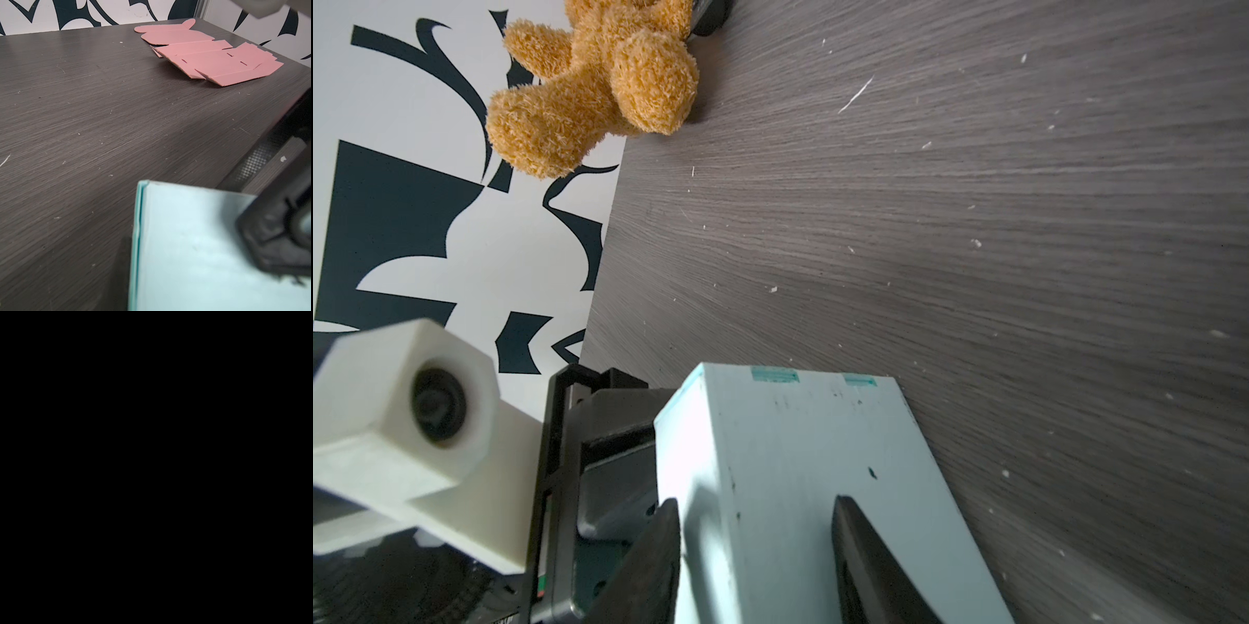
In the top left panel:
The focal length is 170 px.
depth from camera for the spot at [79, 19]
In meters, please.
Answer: About 0.435 meters from the camera.
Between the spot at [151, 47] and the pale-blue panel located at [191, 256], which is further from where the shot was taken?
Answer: The spot at [151, 47] is the farther one.
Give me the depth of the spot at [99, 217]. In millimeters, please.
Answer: Its depth is about 155 millimeters.
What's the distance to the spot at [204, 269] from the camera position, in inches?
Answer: It's roughly 2.8 inches from the lens.
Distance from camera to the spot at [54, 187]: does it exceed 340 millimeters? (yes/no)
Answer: No
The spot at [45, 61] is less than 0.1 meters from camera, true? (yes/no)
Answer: No
